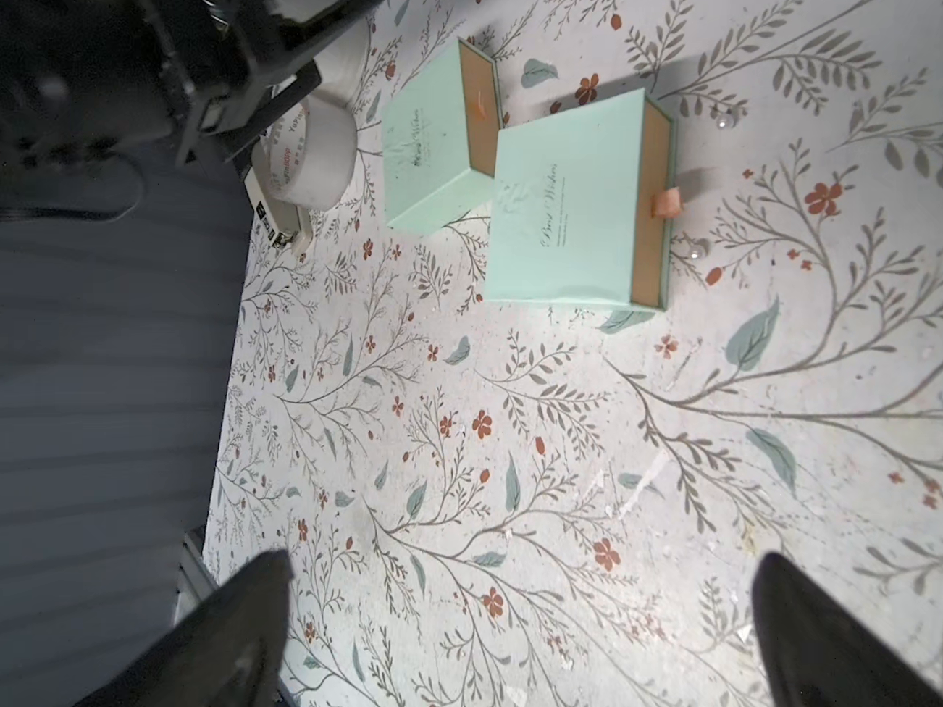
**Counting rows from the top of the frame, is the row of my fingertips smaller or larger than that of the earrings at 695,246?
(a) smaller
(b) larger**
b

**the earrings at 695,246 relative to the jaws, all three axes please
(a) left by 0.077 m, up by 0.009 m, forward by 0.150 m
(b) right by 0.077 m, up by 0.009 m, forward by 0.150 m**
b

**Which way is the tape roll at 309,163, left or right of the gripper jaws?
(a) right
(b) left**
b

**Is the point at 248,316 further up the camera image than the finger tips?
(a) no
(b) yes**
b

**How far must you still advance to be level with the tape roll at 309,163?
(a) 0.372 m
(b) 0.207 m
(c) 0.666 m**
a

